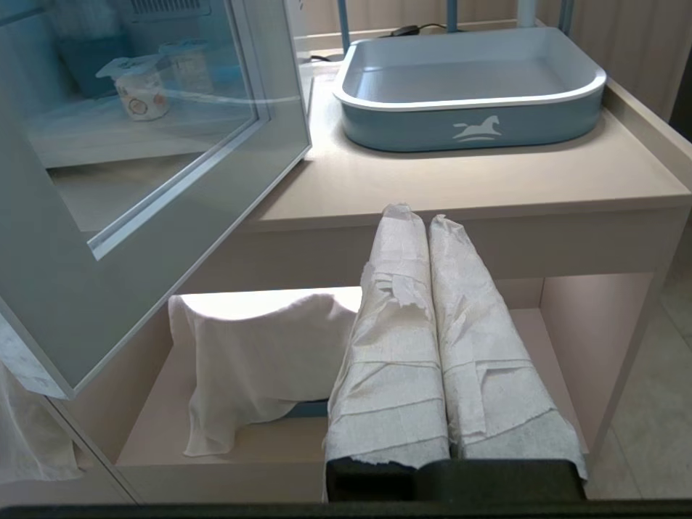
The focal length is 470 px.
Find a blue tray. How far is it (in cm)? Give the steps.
Pixel: (470, 120)
Edge pixels: (339, 98), (605, 81)
Apparent size = sqrt((605 - 339)^2 + (98 - 81)^2) = 267 px
Physical size ≈ 31.9 cm
Distance from the camera = focal length * physical size / apparent size = 470 * 31.9 / 267 = 56.2 cm
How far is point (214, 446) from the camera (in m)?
0.83
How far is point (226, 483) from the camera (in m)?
0.85
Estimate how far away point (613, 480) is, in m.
1.15
